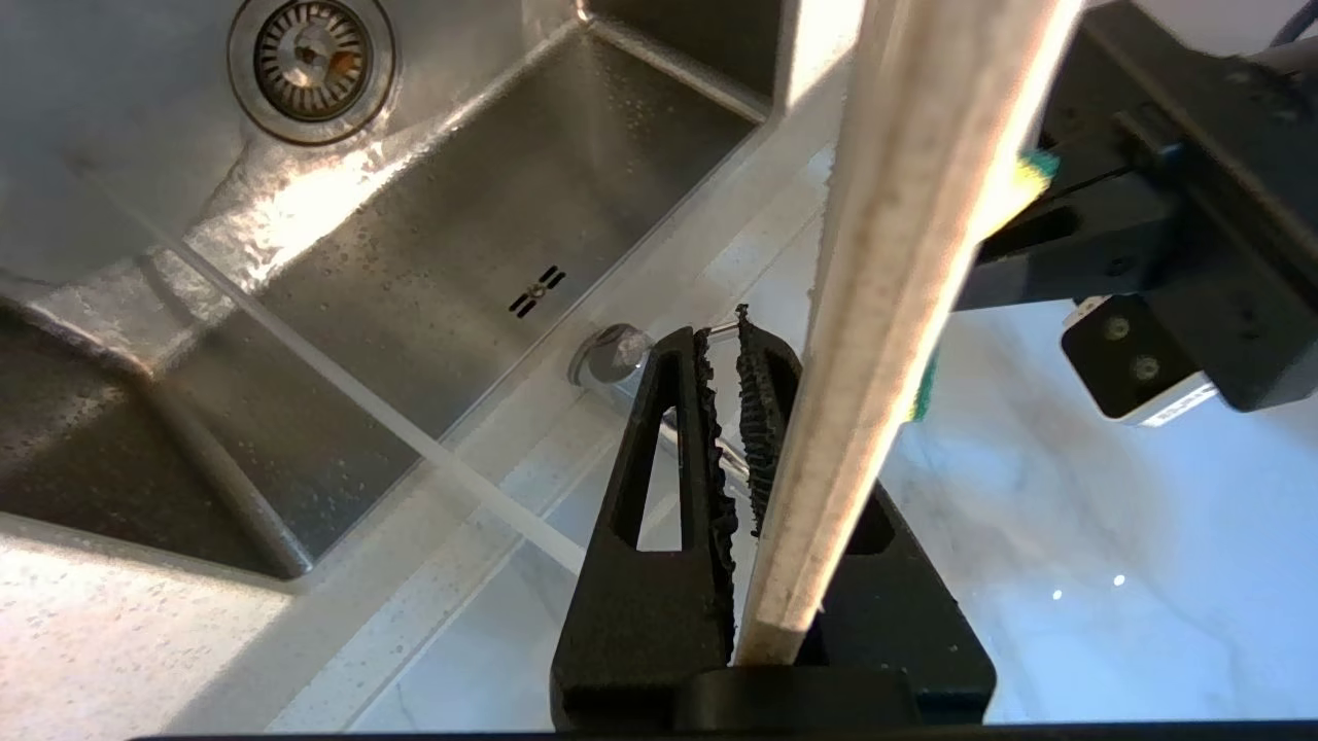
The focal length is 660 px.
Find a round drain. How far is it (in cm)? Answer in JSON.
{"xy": [309, 44], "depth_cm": 43.5}
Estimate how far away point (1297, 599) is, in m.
0.47
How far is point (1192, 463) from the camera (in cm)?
51.7
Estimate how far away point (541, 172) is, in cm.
54.1
